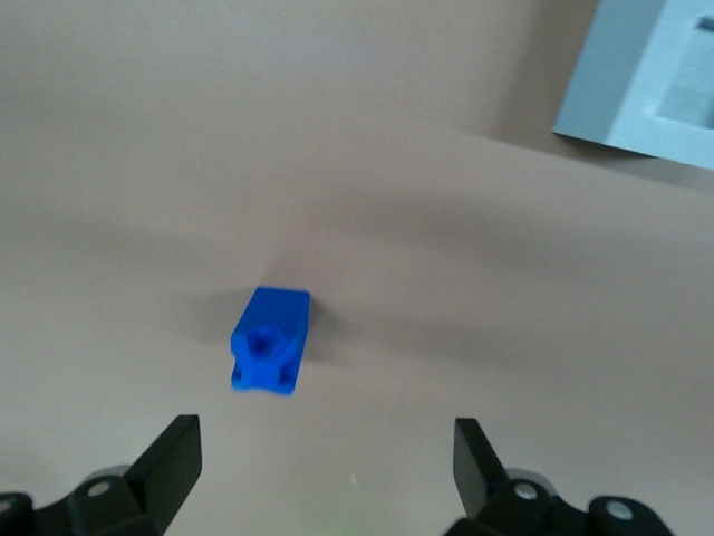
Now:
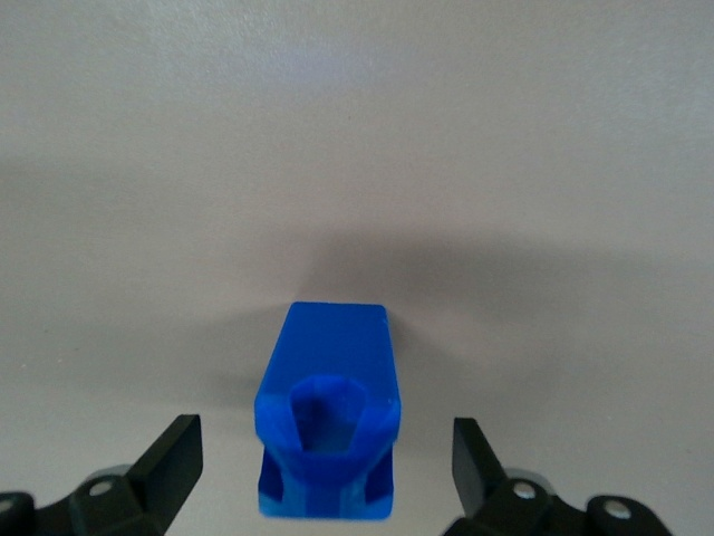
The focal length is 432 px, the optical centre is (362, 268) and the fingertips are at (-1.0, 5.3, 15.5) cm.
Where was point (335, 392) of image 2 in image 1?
[269, 335]
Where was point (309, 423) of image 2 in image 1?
[255, 348]
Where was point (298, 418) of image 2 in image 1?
[250, 345]
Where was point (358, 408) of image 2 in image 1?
[277, 342]
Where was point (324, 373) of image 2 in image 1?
[264, 327]
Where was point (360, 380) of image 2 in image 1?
[281, 330]
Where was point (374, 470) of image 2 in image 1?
[283, 368]
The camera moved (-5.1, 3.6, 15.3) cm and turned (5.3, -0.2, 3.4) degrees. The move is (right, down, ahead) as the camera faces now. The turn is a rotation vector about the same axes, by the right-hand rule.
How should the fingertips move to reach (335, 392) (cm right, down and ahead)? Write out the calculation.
In image 1: (269, 335)
Lens distortion: small
Without the rotation = (269, 335) rotated by (-5.3, 0.2, -3.4) degrees = (274, 382)
Shift in x = 274 - 335 = -61 px
Pixels from centre = 274 - 362 = -88 px
Depth = (focal length * move right - pixels from centre * move ahead) / shift = (432 * (-5.1) - (-88) * 15.3) / (-61) = (-2203.2 - (-1346.4)) / (-61) = -856.8 / (-61) = 14.0 cm
Right of the camera = (x - centre x) * depth / focal length = (335 - 362) * 14.0 / 432 = -0.9 cm
Down from the camera = (y - centre y) * depth / focal length = (392 - 268) * 14.0 / 432 = 4.0 cm
Offset = (right, down, depth) - fingertips = (-0.9, 4.0, 14.0) - (-1.0, 5.3, 15.5) = (0.1, -1.3, -1.5) cm
Between the fingers? maybe
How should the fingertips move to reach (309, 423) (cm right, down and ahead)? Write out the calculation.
In image 1: (255, 348)
Lens distortion: small
Without the rotation = (255, 348) rotated by (-5.3, 0.2, -3.4) degrees = (260, 396)
Shift in x = 260 - 309 = -49 px
Pixels from centre = 260 - 362 = -102 px
Depth = (focal length * move right - pixels from centre * move ahead) / shift = (432 * (-5.1) - (-102) * 15.3) / (-49) = (-2203.2 - (-1560.6)) / (-49) = -642.6 / (-49) = 13.1 cm
Right of the camera = (x - centre x) * depth / focal length = (309 - 362) * 13.1 / 432 = -1.6 cm
Down from the camera = (y - centre y) * depth / focal length = (423 - 268) * 13.1 / 432 = 4.7 cm
Offset = (right, down, depth) - fingertips = (-1.6, 4.7, 13.1) - (-1.0, 5.3, 15.5) = (-0.6, -0.6, -2.4) cm
Between the fingers? yes
